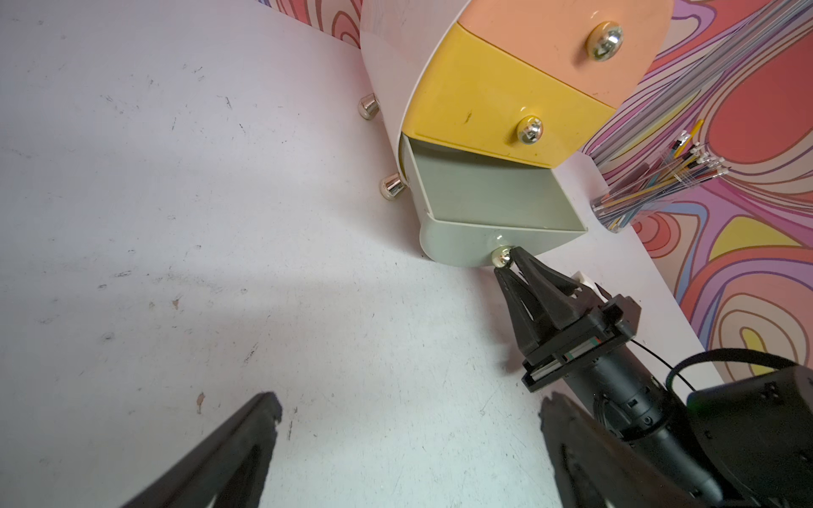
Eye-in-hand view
Own-frame vertical fingertip shift toward the knob at pixel 605,39	up
sideways move to the peach drawer at pixel 540,30	right by 0.090 m
left/right shift for the yellow drawer at pixel 481,89	right by 0.055 m
lateral correction for the knob at pixel 605,39	right
